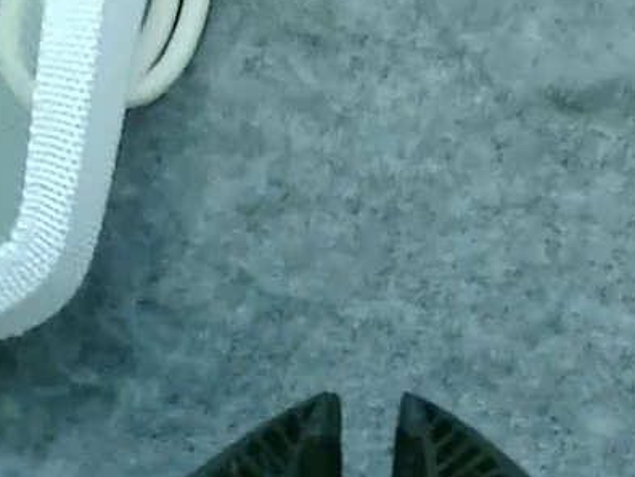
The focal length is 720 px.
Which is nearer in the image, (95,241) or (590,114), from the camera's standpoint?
(95,241)

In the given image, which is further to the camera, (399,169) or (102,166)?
(399,169)

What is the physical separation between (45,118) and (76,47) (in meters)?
0.014

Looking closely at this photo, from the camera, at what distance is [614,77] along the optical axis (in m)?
0.172

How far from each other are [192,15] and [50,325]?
0.077 m

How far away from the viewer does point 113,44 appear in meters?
0.143

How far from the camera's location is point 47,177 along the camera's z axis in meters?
0.136

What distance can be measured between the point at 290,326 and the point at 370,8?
79 millimetres

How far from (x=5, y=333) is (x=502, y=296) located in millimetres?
100

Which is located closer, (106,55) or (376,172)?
(106,55)

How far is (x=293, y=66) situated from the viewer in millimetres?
173

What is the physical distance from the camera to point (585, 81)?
0.172m

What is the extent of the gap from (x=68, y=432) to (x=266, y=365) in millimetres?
41

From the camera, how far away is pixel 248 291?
0.159 m

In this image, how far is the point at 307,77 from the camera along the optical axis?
6.79 inches

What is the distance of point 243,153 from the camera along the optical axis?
0.549 ft

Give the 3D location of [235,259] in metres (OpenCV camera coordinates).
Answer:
(-0.018, 0.005, 0.161)

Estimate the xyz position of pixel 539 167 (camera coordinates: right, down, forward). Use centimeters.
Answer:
(5.2, -1.7, 16.6)

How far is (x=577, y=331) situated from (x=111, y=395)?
0.330ft

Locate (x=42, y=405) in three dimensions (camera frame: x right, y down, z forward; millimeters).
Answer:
(-56, 34, 153)

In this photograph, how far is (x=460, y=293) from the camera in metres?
0.158
